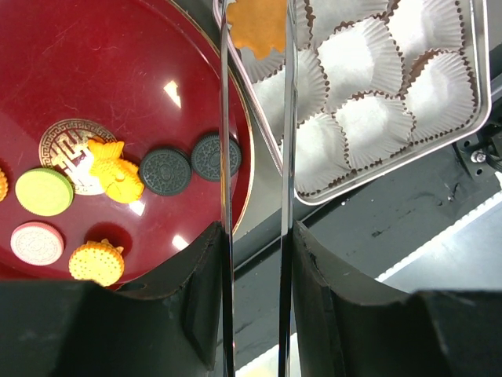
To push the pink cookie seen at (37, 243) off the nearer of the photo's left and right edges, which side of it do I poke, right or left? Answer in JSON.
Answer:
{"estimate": "right"}
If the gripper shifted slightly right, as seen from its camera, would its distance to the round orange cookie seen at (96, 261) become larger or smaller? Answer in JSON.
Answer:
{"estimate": "larger"}
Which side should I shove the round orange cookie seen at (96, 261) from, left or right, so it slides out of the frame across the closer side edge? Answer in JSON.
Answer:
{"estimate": "right"}
